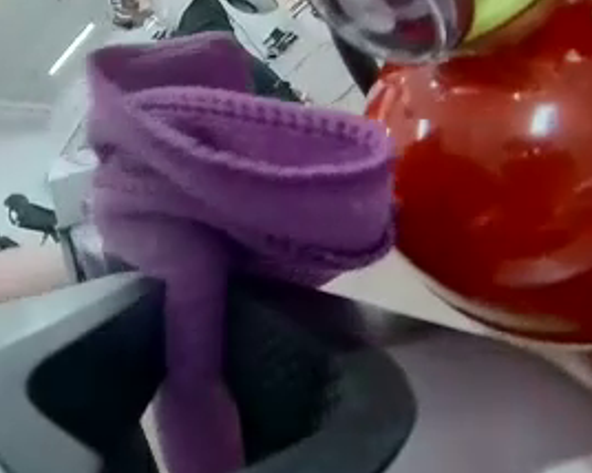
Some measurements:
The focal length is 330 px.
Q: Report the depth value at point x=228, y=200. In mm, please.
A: 96 mm
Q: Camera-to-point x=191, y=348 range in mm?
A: 110 mm
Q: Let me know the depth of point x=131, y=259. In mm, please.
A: 100 mm
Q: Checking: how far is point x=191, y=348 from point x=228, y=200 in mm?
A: 51 mm
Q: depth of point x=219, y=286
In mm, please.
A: 106 mm
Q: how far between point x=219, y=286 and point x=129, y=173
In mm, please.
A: 45 mm
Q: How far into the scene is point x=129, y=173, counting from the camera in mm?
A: 93 mm
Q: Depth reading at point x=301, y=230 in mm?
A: 105 mm
